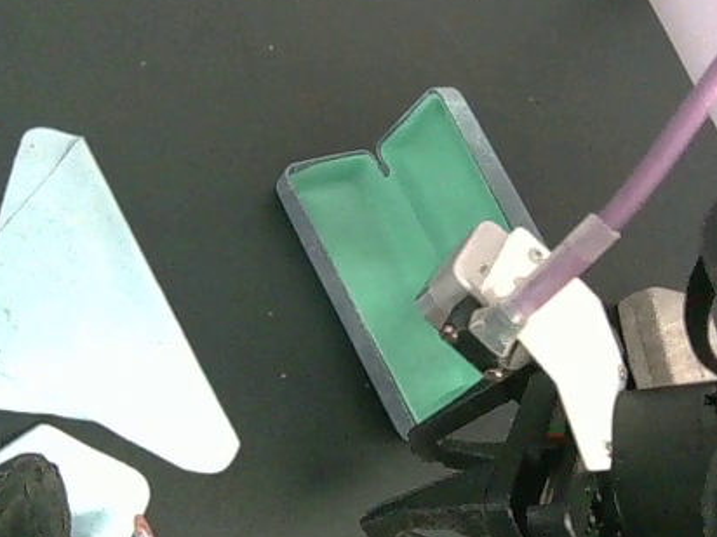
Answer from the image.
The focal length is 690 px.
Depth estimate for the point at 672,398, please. The point at 672,398 sits about 21.9 cm away.
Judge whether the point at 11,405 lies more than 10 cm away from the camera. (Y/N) Y
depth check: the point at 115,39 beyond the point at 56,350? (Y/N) Y
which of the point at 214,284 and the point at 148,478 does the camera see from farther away The point at 214,284 is more distant.
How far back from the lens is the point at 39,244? About 30.1 cm.
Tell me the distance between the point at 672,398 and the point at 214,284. roughly 21.1 cm
